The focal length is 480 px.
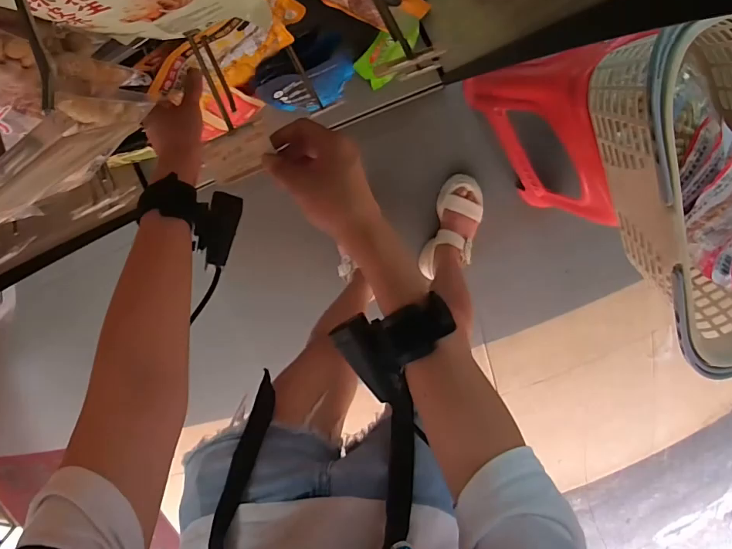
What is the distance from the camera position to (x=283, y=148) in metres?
0.382

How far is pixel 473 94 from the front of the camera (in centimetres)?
100.3

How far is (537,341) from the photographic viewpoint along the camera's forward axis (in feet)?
4.867

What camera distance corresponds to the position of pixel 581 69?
0.587 metres

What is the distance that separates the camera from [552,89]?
2.145 feet

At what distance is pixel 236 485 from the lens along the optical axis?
44.1 cm

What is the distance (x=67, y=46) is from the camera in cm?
32.2

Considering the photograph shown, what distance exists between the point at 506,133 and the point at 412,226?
304 millimetres

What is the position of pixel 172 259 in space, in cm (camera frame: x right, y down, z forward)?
(-14.6, -1.1, 33.9)

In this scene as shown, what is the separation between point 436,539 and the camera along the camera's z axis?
1.300 ft

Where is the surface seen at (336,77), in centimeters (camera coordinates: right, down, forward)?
(-3.9, -32.1, 73.1)

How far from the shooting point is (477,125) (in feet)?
3.662

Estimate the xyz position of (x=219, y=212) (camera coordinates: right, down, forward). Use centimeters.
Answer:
(-13.1, -5.7, 41.3)

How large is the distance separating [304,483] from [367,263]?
25.0cm

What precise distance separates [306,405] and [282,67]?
48.9 cm
